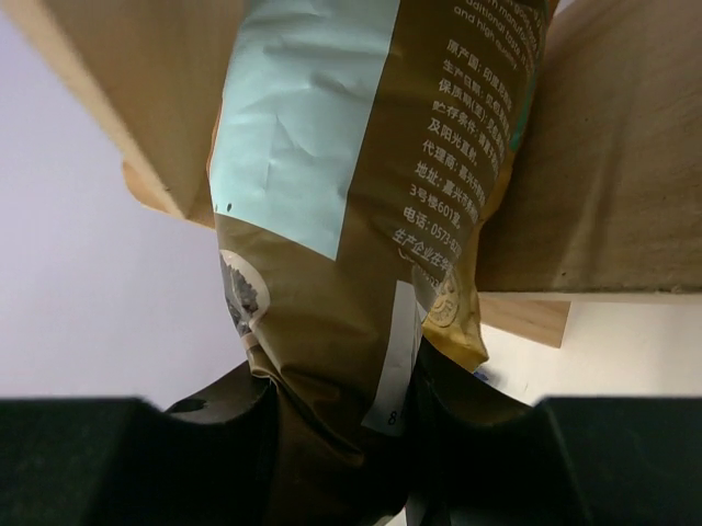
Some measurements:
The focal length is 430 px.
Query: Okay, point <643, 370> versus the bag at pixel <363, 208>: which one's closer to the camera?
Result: the bag at pixel <363, 208>
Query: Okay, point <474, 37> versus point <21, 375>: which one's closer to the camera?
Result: point <474, 37>
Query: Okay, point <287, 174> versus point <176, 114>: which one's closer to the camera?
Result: point <287, 174>
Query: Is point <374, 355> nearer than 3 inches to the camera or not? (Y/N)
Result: N
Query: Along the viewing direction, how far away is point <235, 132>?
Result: 3.9 inches
